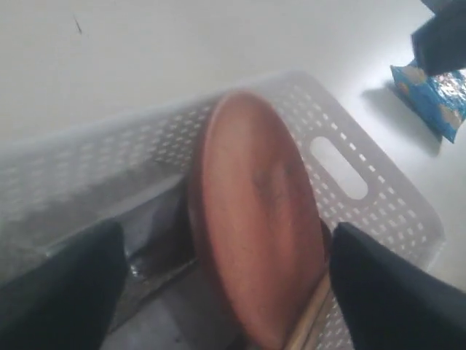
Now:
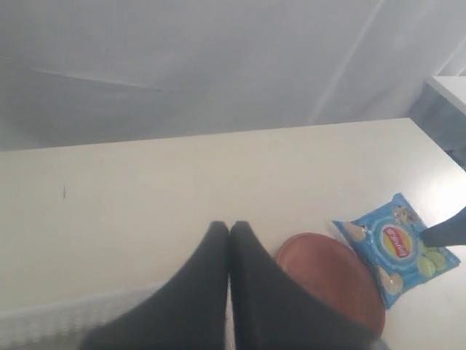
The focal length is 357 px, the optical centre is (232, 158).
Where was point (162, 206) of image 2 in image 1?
[188, 47]
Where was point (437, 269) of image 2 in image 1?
out of view
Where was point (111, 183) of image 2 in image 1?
[118, 18]
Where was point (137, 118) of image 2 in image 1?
out of view
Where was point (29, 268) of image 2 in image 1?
[56, 113]
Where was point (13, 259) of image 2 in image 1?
[30, 104]
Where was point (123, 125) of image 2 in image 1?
out of view
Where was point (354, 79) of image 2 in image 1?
out of view
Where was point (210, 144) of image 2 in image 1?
out of view
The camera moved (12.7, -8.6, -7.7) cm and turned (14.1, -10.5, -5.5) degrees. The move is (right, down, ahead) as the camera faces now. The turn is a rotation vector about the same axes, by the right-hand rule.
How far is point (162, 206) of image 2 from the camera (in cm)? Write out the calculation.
Match in image 1: (188, 47)
Lens distortion: small
Corrected for the turn = (188, 47) rotated by (-14.1, 10.5, 5.5) degrees = (261, 138)
Disparity in x = 261 − 162 = 99 px
Pixels from centre = 261 − 232 = 29 px
Depth = (focal length × move right − pixels from centre × move ahead) / disparity = (357 × 12.7 − 29 × (-7.7)) / 99 = (4533.9 − (-223.3)) / 99 = 4757.2 / 99 = 48.1 cm
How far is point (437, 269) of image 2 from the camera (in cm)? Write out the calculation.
Match in image 1: out of view, so can't triangulate
Estimated depth ≈ 51.3 cm
